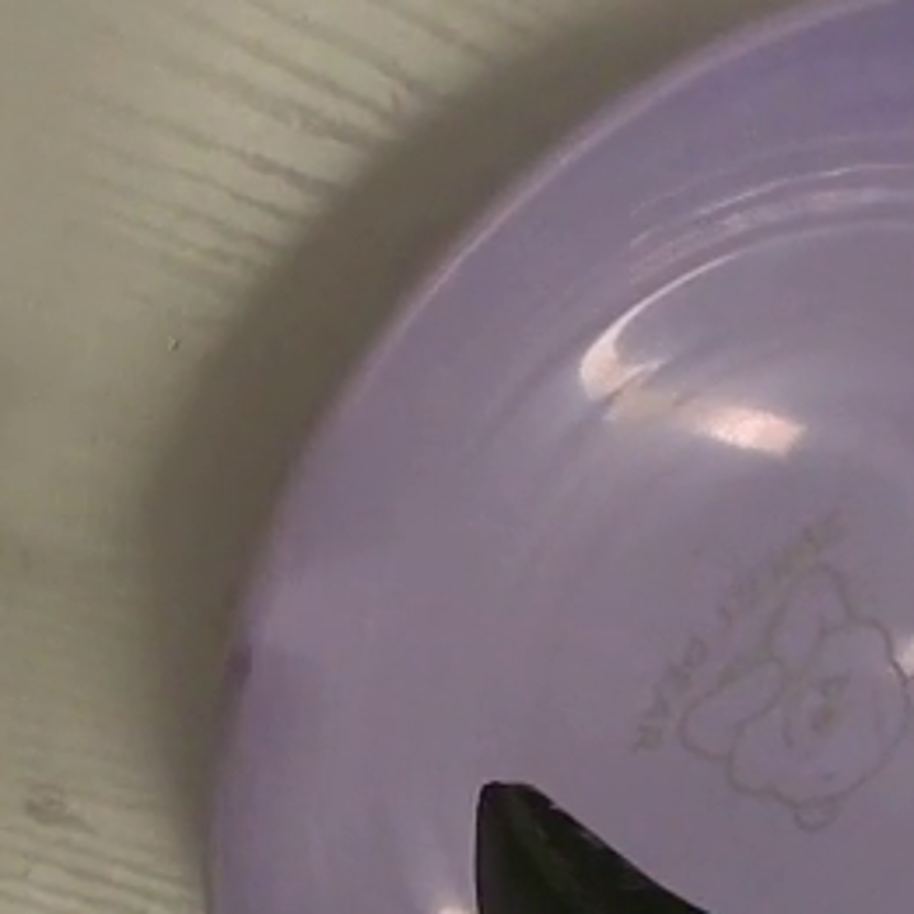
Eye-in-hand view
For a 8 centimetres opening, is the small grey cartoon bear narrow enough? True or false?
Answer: true
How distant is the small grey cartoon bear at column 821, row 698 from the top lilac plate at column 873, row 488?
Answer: about 3.2 centimetres
